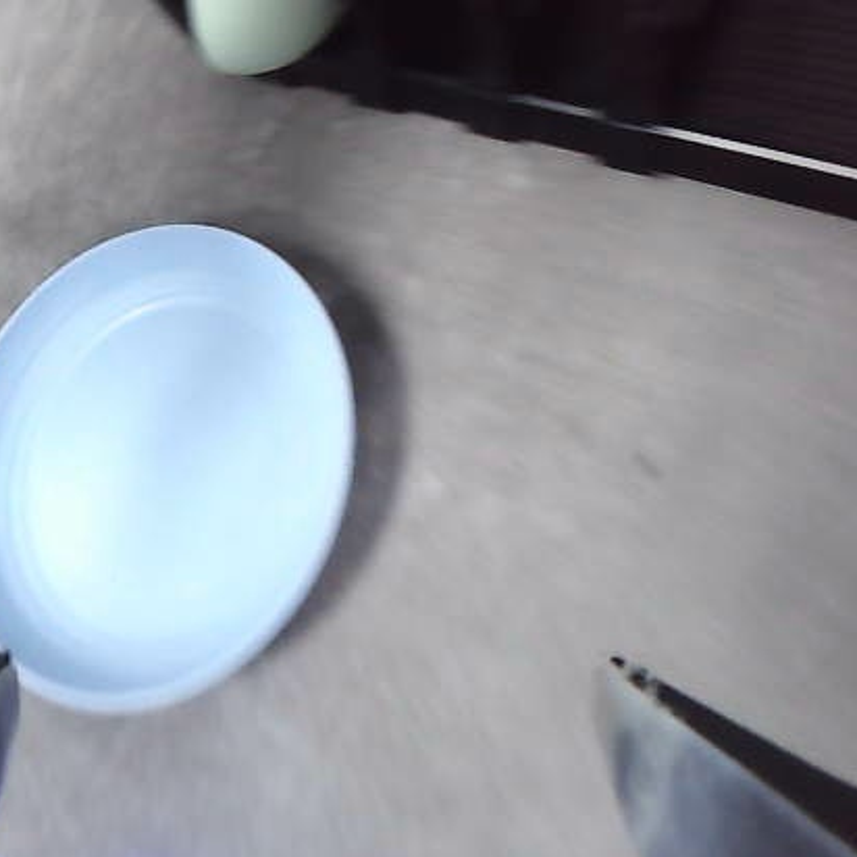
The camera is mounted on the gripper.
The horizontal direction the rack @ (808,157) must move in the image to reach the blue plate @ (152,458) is left.
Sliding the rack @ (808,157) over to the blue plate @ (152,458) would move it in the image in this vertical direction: down.
